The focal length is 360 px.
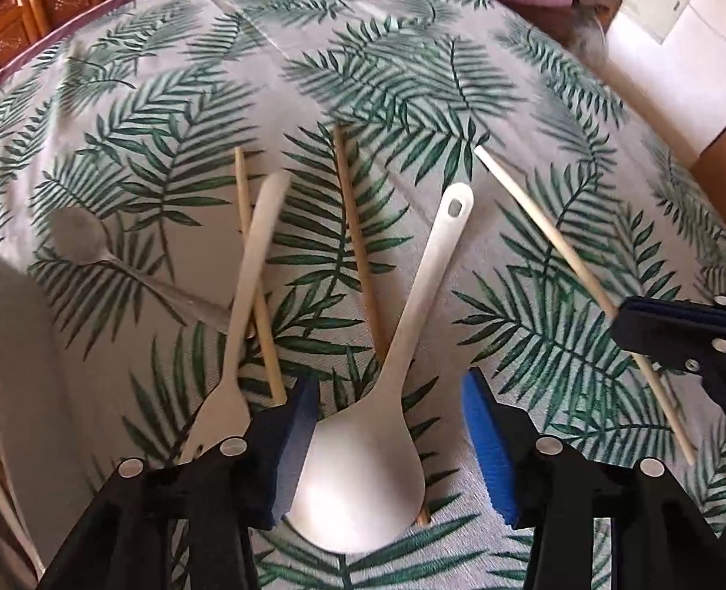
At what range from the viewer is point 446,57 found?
9.37 inches

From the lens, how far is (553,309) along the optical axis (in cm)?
16.2

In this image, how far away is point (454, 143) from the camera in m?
0.198

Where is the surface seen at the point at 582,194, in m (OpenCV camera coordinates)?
(0.139, -0.064, 0.193)

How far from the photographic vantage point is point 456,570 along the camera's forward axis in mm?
114

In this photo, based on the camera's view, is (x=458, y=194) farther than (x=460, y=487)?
Yes

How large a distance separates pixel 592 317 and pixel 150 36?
43.0 cm

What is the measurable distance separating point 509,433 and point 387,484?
5.2 centimetres

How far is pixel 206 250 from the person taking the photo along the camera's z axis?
0.160 m

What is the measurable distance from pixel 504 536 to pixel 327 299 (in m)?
0.130

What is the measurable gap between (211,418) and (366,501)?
2.69 inches

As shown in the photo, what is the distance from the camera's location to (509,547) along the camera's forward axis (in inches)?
4.64

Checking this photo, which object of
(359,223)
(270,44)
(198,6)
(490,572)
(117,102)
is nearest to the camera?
(490,572)

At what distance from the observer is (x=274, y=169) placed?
0.181 metres

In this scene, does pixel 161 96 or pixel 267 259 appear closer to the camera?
pixel 267 259

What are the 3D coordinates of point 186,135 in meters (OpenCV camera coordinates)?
(-0.110, -0.096, 0.188)

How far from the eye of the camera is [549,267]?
0.559 feet
